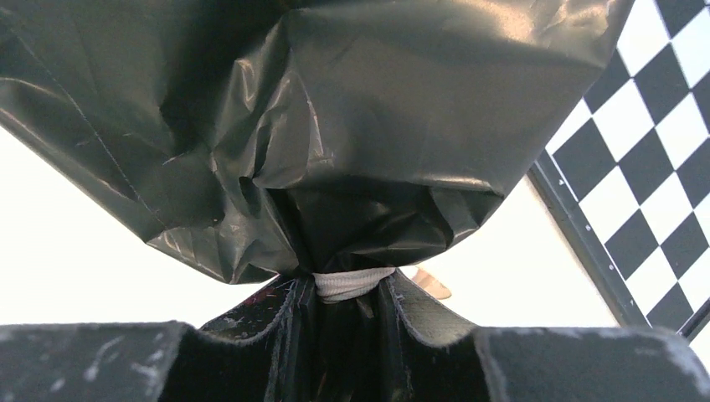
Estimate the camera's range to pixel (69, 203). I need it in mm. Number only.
161
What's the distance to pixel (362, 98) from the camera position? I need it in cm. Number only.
7.0
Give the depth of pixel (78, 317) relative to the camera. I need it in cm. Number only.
16.9
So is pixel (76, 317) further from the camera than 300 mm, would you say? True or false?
False.
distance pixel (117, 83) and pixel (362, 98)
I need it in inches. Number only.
2.0
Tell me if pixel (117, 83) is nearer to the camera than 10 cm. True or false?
True.
